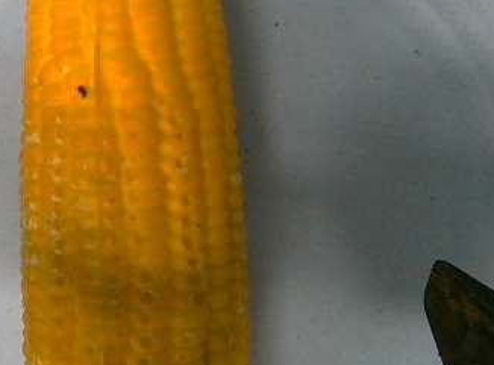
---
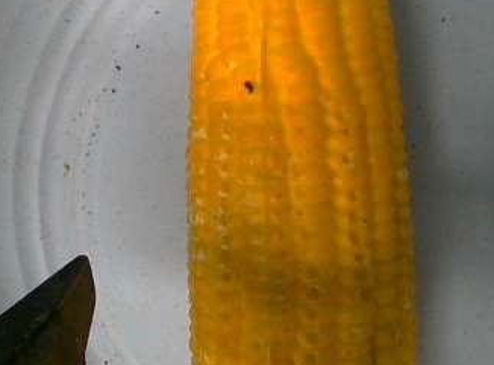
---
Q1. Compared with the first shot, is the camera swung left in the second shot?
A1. Yes.

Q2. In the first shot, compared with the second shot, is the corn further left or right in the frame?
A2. Left.

